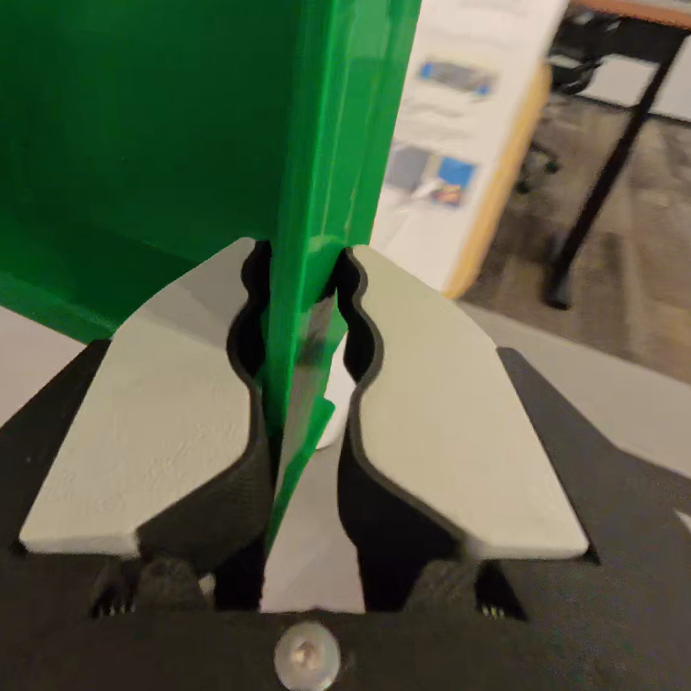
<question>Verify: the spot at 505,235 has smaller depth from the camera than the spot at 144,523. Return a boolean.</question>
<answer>False</answer>
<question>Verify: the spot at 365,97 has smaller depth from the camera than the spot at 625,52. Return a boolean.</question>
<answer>True</answer>
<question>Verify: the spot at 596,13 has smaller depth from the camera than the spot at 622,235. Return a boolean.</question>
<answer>True</answer>
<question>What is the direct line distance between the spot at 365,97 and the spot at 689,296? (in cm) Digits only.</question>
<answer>247</answer>
